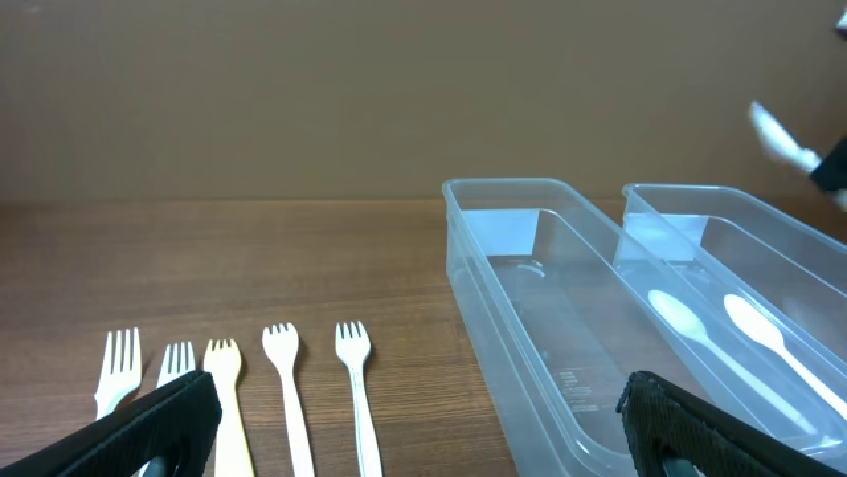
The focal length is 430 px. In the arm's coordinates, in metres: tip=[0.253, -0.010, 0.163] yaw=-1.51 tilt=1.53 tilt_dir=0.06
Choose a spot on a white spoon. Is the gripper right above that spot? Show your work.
White spoon: at (671, 309)
Going straight down, the gripper lands: below the picture
Error right in the picture ≈ 0.195 m
Error up in the picture ≈ 0.195 m
Picture right, in the arm's axes = (cos(yaw), sin(yaw)) = (cos(-1.51), sin(-1.51)) = (0.061, -0.998)
Picture up, in the arm's axes = (-sin(yaw), cos(yaw)) = (0.998, 0.061)
Move = error right * picture right + error up * picture up = 0.195 * (0.061, -0.998) + 0.195 * (0.998, 0.061) = (0.207, -0.183) m
Goal = tip + move = (0.253, -0.010) + (0.207, -0.183) = (0.460, -0.193) m
Length of the move = sqrt(0.207^2 + (-0.183)^2) = 0.276 m
Lined up (within 0.02 m)? 0.276 >= 0.02, so no
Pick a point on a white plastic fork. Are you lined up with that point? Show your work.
White plastic fork: at (122, 370)
Going straight down, the gripper lands: below the picture
Error right in the picture ≈ -0.224 m
Error up in the picture ≈ 0.170 m
Picture right, in the arm's axes = (cos(yaw), sin(yaw)) = (cos(-1.51), sin(-1.51)) = (0.061, -0.998)
Picture up, in the arm's axes = (-sin(yaw), cos(yaw)) = (0.998, 0.061)
Move = error right * picture right + error up * picture up = -0.224 * (0.061, -0.998) + 0.170 * (0.998, 0.061) = (0.156, 0.234) m
Goal = tip + move = (0.253, -0.010) + (0.156, 0.234) = (0.409, 0.224) m
Length of the move = sqrt(0.156^2 + 0.234^2) = 0.281 m
Lined up (within 0.02 m)? 0.281 >= 0.02, so no
